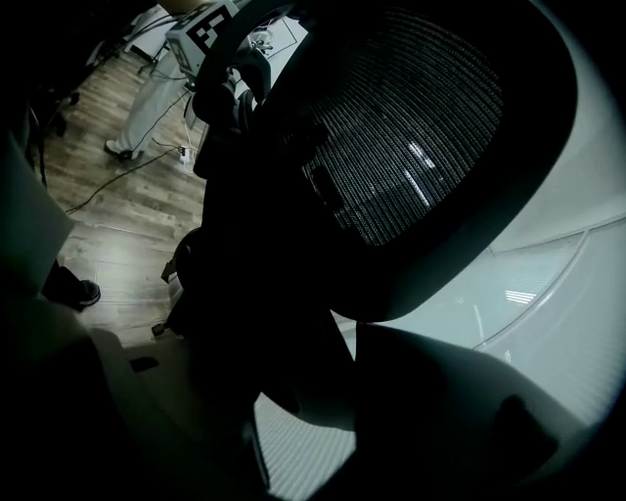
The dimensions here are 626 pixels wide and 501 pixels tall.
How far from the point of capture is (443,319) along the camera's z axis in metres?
0.672

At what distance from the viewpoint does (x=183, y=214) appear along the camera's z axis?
89.4 cm

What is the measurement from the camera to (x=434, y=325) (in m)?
0.666
